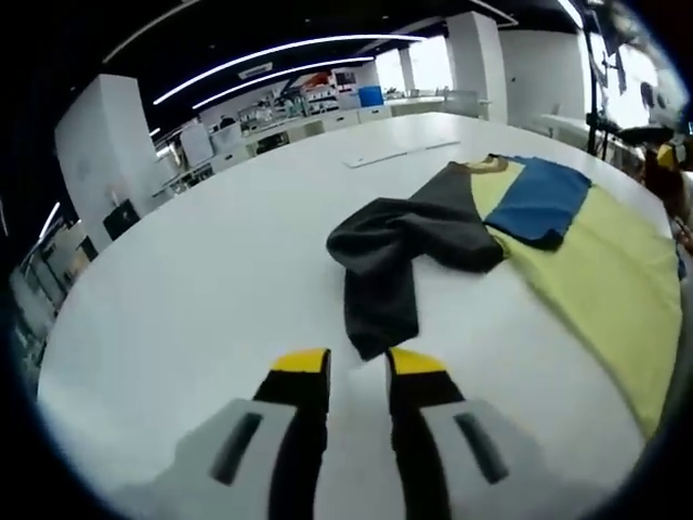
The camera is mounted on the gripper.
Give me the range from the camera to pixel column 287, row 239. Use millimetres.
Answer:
262mm.
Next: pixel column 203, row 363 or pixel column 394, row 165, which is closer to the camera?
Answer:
Pixel column 203, row 363.
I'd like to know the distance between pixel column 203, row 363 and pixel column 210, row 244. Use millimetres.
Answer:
216mm.
